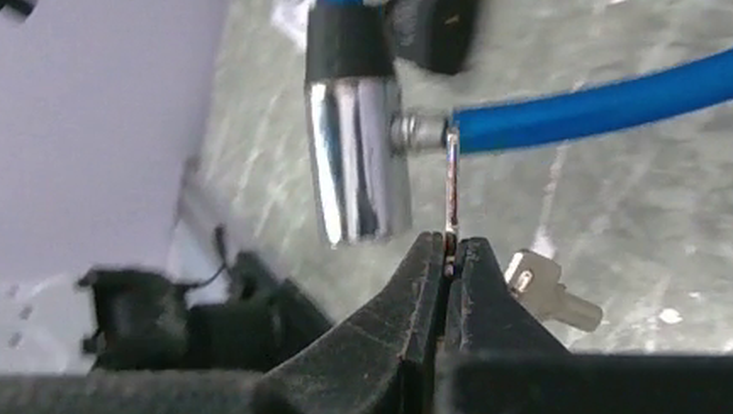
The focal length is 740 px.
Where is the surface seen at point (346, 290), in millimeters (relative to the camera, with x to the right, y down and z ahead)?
(-11, 57, 522)

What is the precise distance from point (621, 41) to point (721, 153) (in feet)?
0.242

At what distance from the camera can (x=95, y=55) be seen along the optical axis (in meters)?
0.743

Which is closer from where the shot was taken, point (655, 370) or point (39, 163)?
point (655, 370)

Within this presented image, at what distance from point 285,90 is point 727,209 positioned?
42.6 centimetres

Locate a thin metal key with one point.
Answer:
(450,187)

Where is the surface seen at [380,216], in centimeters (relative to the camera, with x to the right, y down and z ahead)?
(0.4, 0.2, 19.1)

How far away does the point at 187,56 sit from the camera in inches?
30.75

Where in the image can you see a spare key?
(548,285)

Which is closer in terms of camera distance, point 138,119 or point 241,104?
point 241,104

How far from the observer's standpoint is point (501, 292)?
10.7 centimetres

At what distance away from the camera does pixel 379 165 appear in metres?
0.189

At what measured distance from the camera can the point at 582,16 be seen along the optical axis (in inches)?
13.14

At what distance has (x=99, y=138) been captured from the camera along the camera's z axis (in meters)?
0.777

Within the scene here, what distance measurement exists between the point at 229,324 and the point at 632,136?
0.348 meters

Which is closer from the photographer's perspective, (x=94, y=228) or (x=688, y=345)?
(x=688, y=345)

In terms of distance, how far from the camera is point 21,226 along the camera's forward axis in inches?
30.63

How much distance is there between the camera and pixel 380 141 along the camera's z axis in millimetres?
187

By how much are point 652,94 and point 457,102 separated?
0.258m
